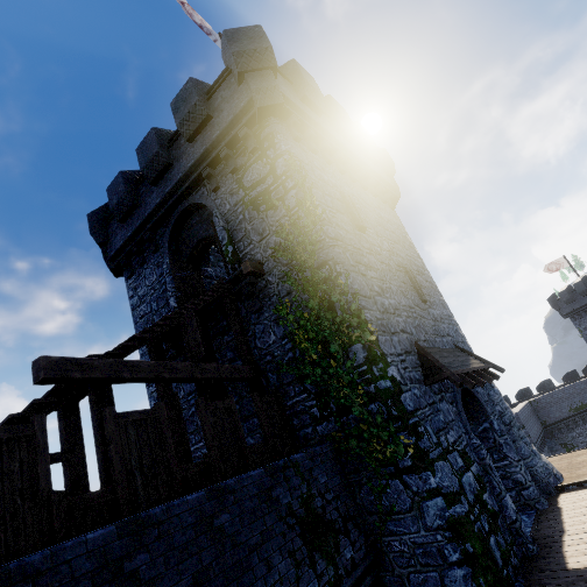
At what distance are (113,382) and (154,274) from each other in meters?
9.02

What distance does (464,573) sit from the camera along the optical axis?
24.4 ft

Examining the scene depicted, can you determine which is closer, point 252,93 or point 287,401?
point 287,401

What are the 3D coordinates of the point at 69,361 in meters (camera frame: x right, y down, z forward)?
(-3.73, 1.12, 6.04)

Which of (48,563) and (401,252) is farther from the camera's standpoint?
(401,252)

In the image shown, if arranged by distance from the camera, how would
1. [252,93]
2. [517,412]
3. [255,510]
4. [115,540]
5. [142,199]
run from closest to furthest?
[115,540], [255,510], [252,93], [142,199], [517,412]

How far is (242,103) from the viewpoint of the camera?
12227 mm

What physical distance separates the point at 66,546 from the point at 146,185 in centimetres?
1400

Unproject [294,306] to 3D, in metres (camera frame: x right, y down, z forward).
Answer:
(-0.01, 0.37, 10.66)

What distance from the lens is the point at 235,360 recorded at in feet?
38.8

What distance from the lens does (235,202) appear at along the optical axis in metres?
12.6

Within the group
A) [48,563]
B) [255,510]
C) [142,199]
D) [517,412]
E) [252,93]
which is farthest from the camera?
[517,412]

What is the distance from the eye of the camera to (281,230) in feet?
37.0

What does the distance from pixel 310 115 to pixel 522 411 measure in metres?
32.6

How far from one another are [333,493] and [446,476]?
252cm

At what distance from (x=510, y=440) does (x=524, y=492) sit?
1901 millimetres

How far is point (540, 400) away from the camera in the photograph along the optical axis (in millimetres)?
38229

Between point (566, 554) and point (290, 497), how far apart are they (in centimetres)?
694

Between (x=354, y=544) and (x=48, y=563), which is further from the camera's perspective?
(x=354, y=544)

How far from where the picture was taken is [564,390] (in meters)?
38.9

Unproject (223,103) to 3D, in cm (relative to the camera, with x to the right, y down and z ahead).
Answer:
(-245, -656, 1286)

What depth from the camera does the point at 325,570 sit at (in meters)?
6.96

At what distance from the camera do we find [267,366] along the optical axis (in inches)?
434
